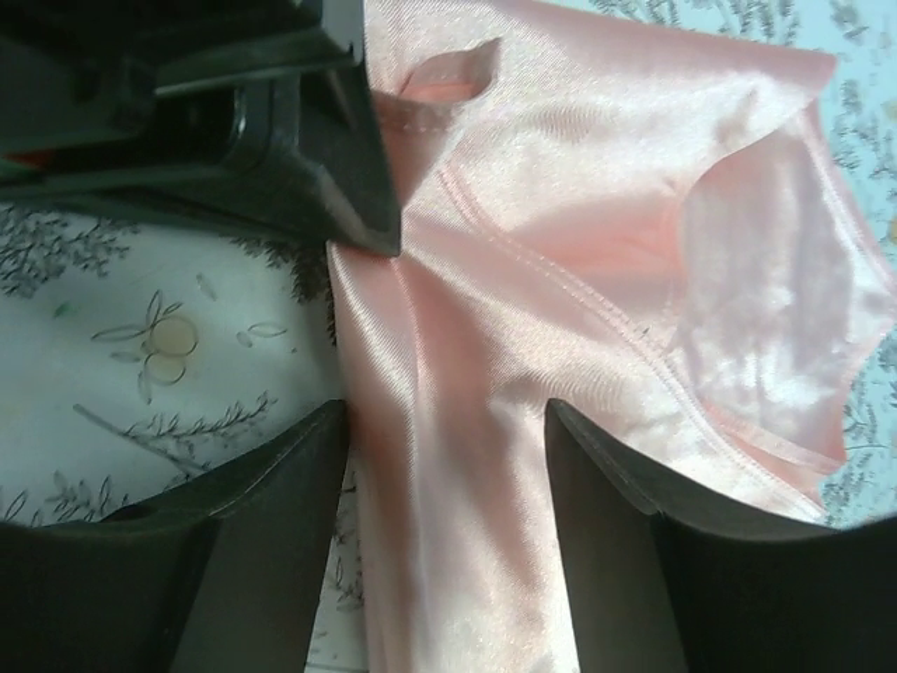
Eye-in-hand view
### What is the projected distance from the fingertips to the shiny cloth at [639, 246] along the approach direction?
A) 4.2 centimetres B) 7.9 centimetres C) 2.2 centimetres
B

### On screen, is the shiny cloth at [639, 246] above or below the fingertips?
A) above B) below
A

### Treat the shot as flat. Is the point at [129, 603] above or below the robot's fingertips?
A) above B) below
B

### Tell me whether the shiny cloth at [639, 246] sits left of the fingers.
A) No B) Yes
A

